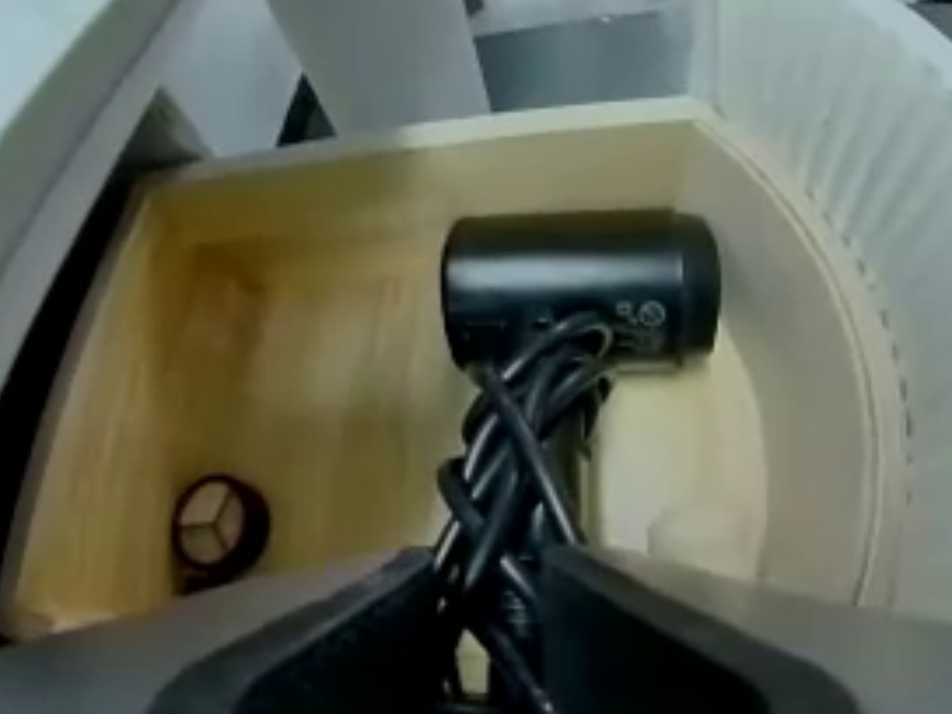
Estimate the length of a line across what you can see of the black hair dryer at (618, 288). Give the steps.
Physical size ≈ 11.7 cm
Opposite edges: (442, 292), (718, 286)
Size in pixels = √((718 − 442)² + (292 − 286)²) = 276 px
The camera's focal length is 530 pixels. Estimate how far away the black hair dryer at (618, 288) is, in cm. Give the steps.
Depth = focal length × physical size ÷ size in pixels = 530 × 11.7 ÷ 276 = 22.5 cm
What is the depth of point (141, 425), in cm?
23.5
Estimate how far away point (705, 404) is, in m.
0.25
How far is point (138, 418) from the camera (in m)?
0.23
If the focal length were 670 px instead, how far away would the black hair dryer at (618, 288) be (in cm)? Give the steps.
Depth = focal length × physical size ÷ size in pixels = 670 × 11.7 ÷ 276 = 28.4 cm
